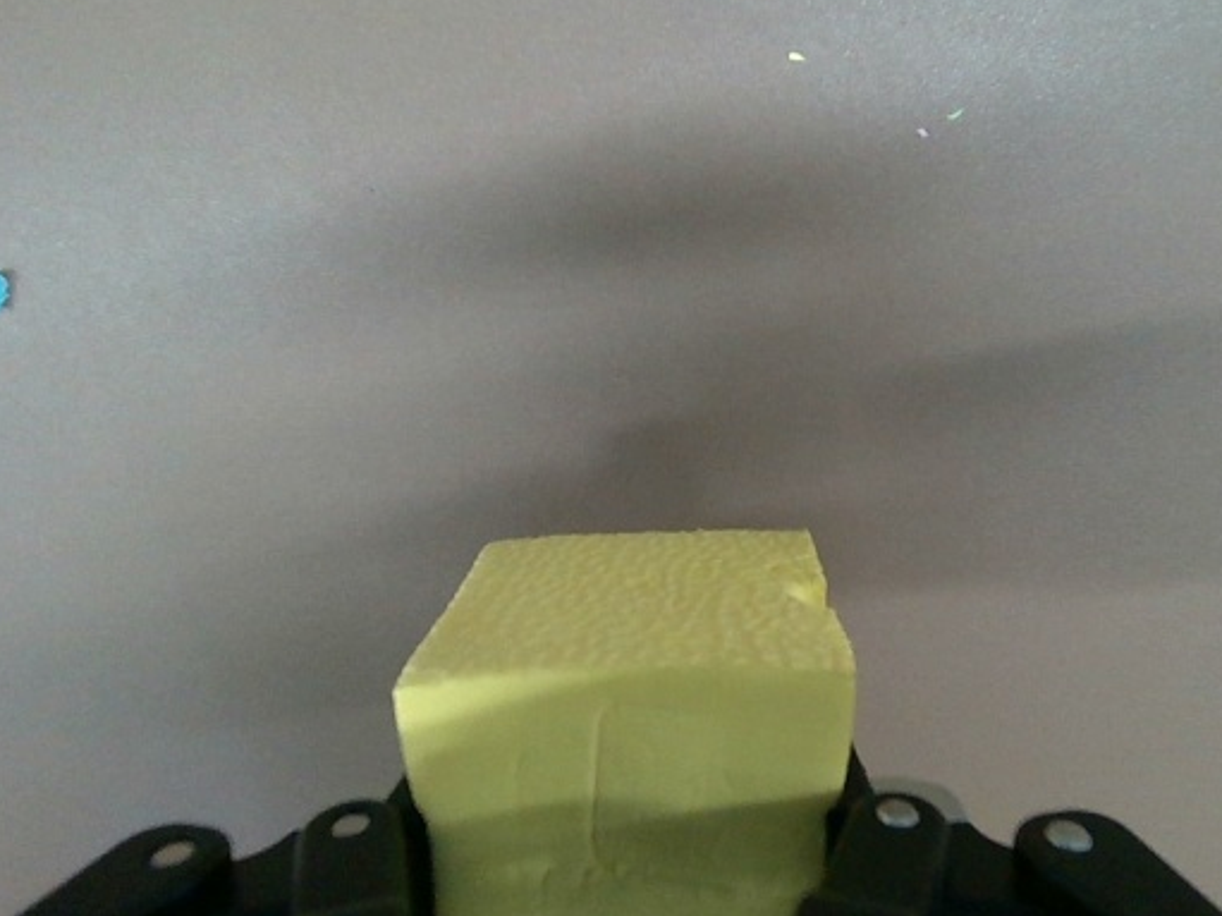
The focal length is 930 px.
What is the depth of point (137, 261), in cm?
26.6
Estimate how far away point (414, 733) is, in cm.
11.5
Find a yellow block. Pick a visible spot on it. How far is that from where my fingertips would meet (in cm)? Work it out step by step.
Where the fingertips would meet: at (647, 723), depth: about 16.4 cm
Yellow block: at (625, 704), depth: about 11.3 cm
Forward = object depth - fingertip depth = 11.3 - 16.4 = -5.1 cm
Right of the fingertips: about 0.1 cm
Down from the fingertips: about -2.1 cm
Total distance = sqrt(forward^2 + right^2 + down^2) = sqrt((-5.1)^2 + 0.1^2 + (-2.1)^2) = 5.5 cm
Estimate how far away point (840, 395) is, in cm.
24.7
